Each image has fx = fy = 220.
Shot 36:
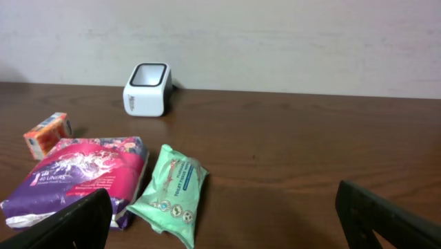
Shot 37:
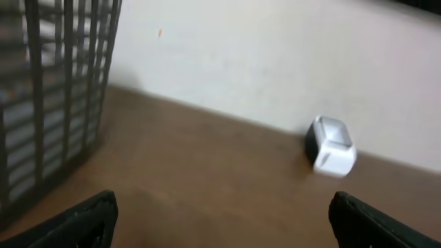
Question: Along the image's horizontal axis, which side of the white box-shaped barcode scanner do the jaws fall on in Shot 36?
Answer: right

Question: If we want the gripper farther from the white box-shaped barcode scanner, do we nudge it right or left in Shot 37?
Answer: left

